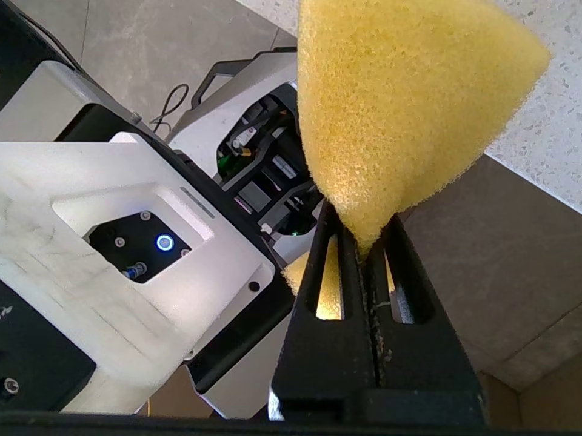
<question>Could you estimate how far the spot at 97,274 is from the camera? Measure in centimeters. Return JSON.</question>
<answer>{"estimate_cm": 19.0}</answer>
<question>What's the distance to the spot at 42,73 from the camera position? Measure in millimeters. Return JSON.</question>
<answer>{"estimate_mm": 376}</answer>
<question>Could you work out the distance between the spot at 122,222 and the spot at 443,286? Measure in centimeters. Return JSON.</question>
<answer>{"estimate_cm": 115.3}</answer>
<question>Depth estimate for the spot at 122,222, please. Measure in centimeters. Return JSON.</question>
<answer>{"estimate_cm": 41.1}</answer>
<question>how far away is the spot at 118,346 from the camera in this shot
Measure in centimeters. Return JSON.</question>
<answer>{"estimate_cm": 16.4}</answer>
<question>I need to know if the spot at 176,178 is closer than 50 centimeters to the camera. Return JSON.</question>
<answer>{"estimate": true}</answer>
